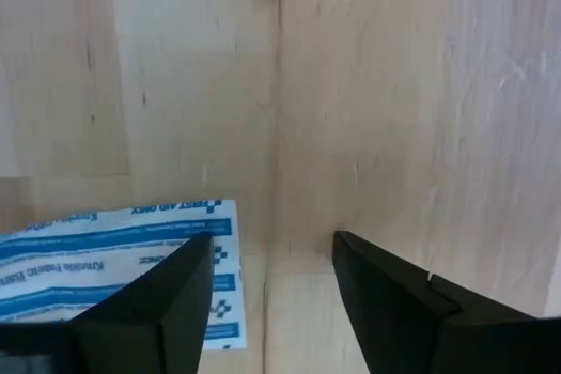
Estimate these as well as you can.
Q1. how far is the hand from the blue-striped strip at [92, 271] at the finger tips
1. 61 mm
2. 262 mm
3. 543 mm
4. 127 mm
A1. 1.

